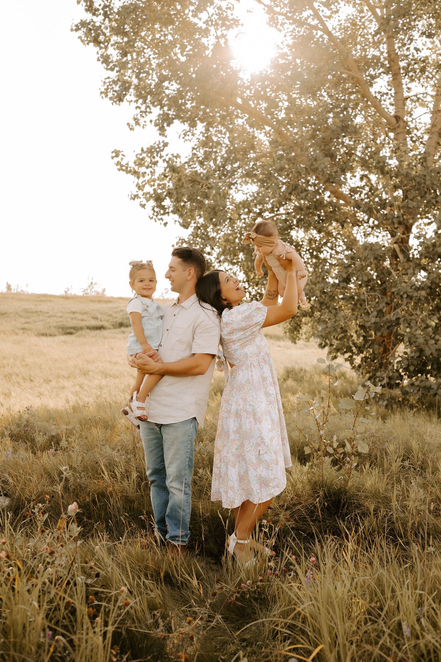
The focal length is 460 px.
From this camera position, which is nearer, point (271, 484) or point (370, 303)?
point (271, 484)

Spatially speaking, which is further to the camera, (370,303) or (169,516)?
(370,303)

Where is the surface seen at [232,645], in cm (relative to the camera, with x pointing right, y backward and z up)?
(6, -227, -155)

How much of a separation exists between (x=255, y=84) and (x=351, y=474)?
26.7 feet

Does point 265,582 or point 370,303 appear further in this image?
point 370,303

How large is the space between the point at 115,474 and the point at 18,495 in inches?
36.4

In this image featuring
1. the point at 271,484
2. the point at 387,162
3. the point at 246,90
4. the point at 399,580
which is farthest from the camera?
the point at 246,90

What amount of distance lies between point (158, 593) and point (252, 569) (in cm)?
58

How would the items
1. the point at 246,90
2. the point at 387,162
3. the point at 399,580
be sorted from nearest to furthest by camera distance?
the point at 399,580
the point at 387,162
the point at 246,90

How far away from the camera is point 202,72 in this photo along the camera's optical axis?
8078mm

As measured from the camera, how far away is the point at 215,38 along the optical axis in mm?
8719

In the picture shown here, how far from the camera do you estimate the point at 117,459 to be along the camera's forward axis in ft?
16.3

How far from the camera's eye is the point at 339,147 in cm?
795

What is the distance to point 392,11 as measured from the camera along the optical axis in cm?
804

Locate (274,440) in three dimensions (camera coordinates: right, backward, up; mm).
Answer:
(388, -3309, -789)

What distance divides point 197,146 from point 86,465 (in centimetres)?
660

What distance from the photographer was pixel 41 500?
439cm

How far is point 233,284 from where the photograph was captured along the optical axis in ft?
11.5

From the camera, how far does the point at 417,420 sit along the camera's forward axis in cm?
681

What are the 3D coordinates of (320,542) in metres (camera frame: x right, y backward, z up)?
(0.79, -3.63, -1.67)

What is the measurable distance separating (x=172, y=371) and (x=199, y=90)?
21.8ft

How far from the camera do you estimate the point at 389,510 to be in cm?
383

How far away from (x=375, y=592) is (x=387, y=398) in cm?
611
